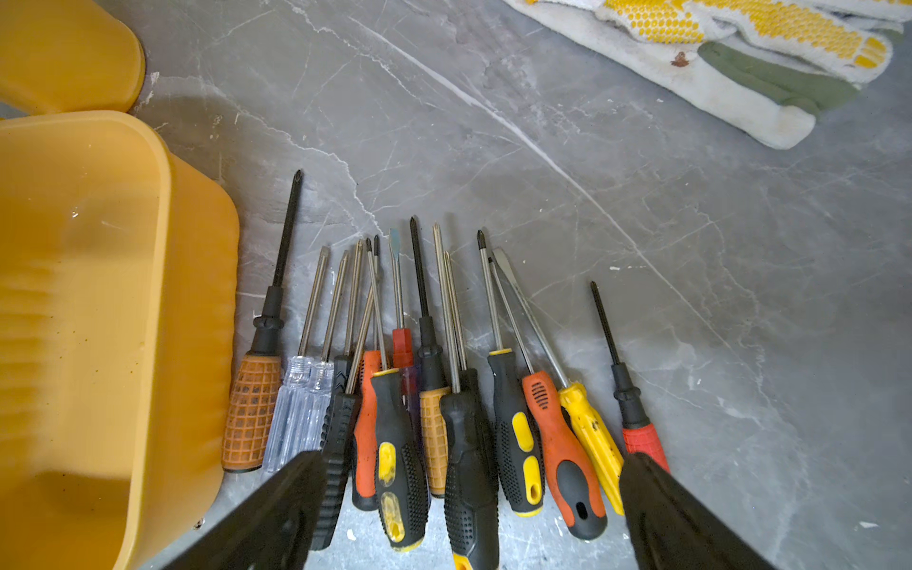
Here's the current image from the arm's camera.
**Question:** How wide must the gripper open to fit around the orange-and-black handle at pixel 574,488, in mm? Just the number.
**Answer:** 23

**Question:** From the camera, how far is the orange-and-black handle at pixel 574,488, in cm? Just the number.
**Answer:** 17.0

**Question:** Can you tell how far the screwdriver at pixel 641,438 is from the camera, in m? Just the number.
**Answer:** 0.182

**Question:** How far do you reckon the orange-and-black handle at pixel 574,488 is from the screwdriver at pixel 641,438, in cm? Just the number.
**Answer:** 4.7

